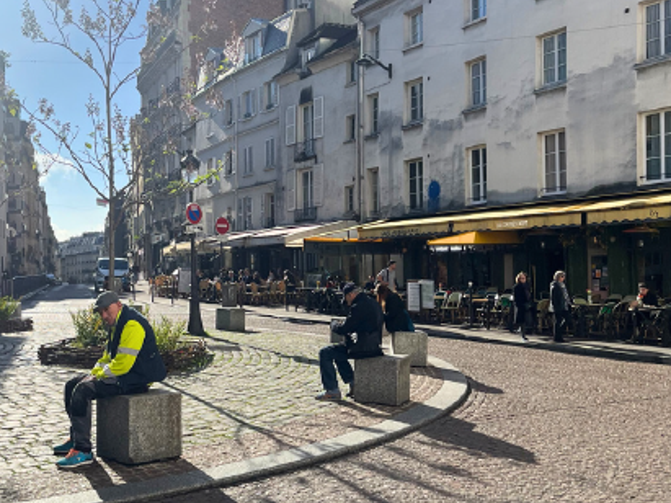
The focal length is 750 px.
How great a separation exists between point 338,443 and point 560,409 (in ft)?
10.5

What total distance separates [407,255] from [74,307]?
12992mm

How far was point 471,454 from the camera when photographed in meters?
6.50

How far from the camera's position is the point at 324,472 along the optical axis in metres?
5.87

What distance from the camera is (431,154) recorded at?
1049 inches

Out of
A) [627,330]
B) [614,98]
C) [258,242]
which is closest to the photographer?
[627,330]

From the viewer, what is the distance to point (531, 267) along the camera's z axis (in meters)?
22.3

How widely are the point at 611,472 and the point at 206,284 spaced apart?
28920 mm

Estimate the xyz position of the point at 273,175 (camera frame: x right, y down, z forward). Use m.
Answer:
(-3.22, -3.90, 38.73)

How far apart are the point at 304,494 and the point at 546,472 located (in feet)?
6.30

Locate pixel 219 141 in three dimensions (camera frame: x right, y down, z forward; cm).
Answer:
(-694, -660, 4471)

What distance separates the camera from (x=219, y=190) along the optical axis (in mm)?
44921

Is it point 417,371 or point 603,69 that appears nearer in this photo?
point 417,371

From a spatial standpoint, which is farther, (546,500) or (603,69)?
(603,69)

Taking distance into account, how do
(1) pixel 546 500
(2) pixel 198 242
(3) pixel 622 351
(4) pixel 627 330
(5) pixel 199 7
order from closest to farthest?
(1) pixel 546 500
(3) pixel 622 351
(4) pixel 627 330
(2) pixel 198 242
(5) pixel 199 7

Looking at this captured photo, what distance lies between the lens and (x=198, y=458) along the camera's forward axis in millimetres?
5971

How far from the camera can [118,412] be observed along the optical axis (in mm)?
5763

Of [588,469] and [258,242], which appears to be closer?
[588,469]

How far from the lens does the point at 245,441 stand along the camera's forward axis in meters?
6.55

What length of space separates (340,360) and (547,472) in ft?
11.5

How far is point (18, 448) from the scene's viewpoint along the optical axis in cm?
617

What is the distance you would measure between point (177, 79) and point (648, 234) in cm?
4100

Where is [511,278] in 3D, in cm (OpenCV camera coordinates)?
(518, 81, 2319)
